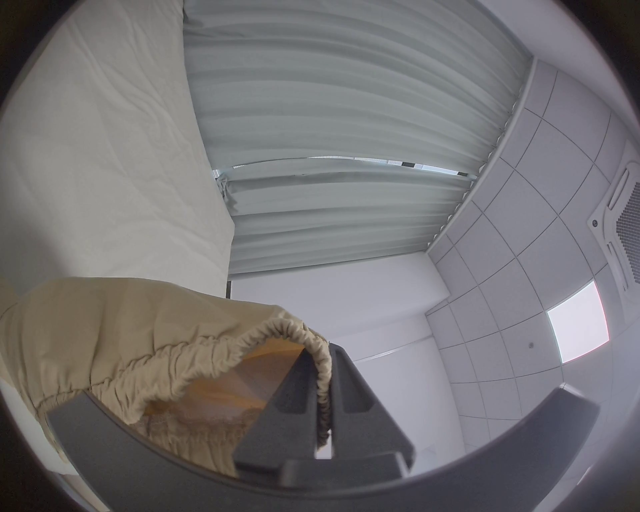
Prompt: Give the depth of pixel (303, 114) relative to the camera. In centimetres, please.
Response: about 85.1 centimetres

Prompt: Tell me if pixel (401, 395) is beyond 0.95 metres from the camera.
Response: yes

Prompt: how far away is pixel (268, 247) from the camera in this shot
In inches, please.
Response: about 67.9 inches

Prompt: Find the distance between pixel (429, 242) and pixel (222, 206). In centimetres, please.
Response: about 264.8 centimetres

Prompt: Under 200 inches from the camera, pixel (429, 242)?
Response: yes

